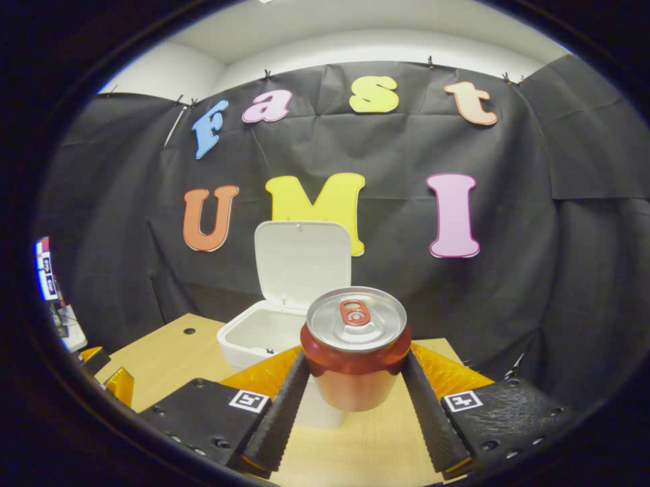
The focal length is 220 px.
camera depth of pixel x=523, y=187 = 48.6 centimetres
lens-to-pixel x=219, y=125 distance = 82.0 centimetres
pixel x=466, y=245 z-depth = 55.7 centimetres
camera-to-pixel x=362, y=94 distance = 66.0 centimetres
